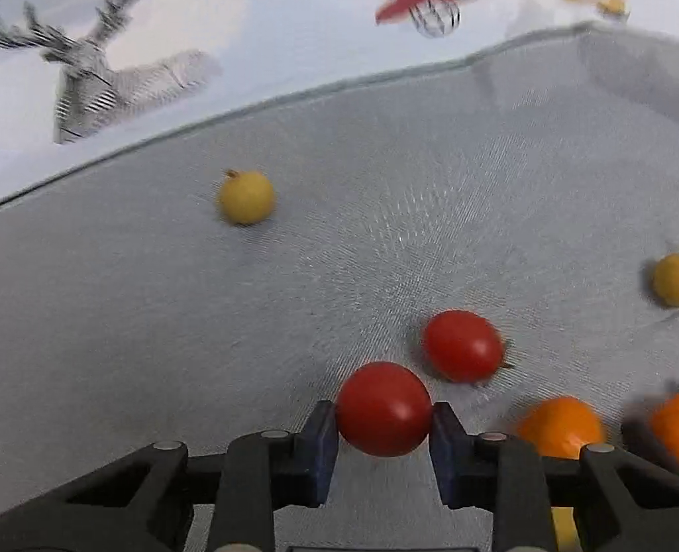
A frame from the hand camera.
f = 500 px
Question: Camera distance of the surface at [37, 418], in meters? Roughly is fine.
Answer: Its depth is about 0.20 m.

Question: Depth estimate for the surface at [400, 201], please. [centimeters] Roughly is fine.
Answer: Its depth is about 24 cm.

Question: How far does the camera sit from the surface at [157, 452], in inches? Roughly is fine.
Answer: Maybe 4 in.

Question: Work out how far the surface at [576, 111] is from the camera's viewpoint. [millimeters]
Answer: Roughly 257 mm from the viewpoint.

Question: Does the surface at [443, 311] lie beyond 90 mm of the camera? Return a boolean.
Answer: true

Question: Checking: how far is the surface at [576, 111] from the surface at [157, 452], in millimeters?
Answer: Looks like 276 mm.

